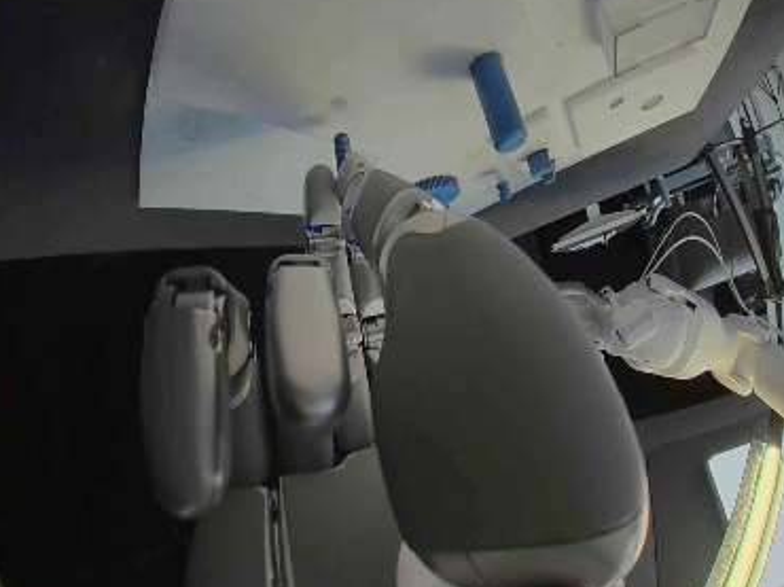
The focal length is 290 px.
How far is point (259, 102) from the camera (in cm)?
11.4
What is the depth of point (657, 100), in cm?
19.6
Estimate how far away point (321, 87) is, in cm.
12.2
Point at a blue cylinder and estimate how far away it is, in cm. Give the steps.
Pixel: (501, 109)
Opposite edges: (482, 56), (513, 149)
Apparent size = √((513 - 482)² + (149 - 56)²) = 98 px
Actual size ≈ 4.0 cm
Distance from the camera = focal length · actual size / apparent size = 290 · 4.0 / 98 = 11.8 cm
